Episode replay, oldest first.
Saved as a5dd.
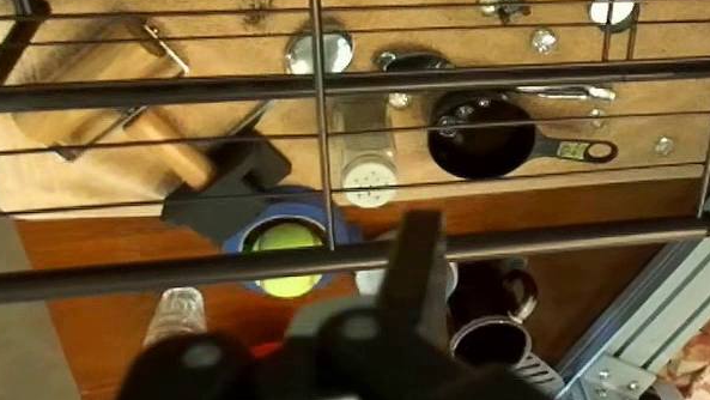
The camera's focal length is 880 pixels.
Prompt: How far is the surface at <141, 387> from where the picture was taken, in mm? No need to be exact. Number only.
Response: 108

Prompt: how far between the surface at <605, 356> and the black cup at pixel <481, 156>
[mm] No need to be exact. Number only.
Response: 282

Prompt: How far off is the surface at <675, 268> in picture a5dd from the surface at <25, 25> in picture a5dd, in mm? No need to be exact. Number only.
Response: 594

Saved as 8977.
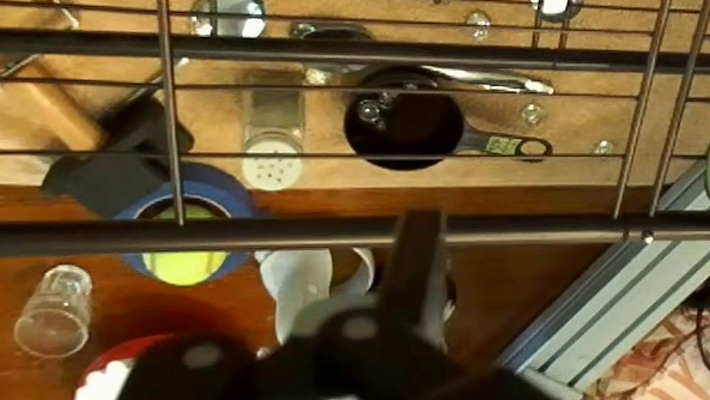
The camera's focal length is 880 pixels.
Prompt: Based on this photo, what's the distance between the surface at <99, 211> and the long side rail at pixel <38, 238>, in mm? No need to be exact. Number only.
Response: 334

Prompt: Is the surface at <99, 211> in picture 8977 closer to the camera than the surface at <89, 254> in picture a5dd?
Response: Yep

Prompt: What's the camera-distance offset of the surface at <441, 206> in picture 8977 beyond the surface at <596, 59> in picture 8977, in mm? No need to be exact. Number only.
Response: 240

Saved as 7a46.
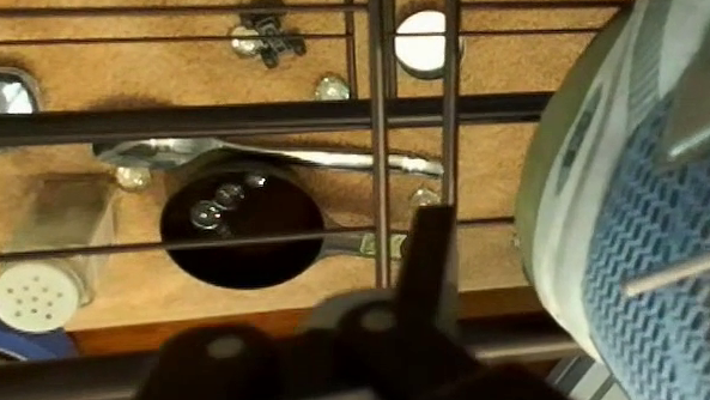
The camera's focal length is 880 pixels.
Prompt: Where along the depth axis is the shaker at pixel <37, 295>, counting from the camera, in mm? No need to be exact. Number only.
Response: 473

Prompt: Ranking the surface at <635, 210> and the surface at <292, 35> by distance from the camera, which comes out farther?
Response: surface at <292, 35>

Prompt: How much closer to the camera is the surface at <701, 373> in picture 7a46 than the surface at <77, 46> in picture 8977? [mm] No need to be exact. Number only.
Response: 359

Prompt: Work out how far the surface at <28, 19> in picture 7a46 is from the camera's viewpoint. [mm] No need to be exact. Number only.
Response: 510

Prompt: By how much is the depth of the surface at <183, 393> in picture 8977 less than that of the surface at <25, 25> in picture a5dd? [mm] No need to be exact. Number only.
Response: 541

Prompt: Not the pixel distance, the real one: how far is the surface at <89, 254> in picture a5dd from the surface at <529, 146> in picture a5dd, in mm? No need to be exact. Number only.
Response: 390

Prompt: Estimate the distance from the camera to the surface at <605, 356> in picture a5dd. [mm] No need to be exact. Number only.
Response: 885

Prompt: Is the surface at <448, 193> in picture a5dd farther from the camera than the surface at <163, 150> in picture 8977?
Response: Yep

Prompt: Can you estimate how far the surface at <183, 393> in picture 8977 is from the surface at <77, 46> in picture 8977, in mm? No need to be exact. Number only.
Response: 437

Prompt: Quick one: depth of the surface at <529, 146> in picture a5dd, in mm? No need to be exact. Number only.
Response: 730

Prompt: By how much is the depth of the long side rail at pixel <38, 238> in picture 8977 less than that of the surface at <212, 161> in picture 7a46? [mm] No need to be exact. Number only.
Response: 183

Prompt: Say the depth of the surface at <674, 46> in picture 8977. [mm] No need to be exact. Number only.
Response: 678

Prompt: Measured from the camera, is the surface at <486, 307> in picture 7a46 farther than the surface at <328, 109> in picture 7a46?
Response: Yep

